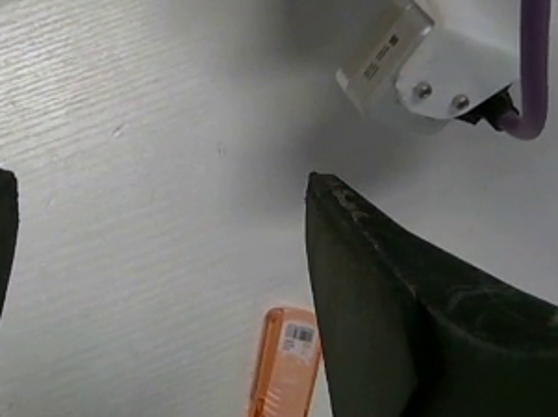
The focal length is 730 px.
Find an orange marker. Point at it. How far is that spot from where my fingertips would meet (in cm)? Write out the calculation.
Where the fingertips would meet: at (158, 189), depth ≈ 14.9 cm
Orange marker: at (291, 349), depth ≈ 32.1 cm
Ahead = object depth - fingertip depth = 32.1 - 14.9 = 17.2 cm
Right of the fingertips ≈ 5.3 cm
Down from the fingertips ≈ 9.0 cm
Distance = √(ahead² + right² + down²) = √(17.2² + 5.3² + 9.0²) = 20.1 cm
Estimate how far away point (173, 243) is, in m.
0.329
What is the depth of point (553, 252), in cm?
37.9
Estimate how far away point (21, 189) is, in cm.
31.7
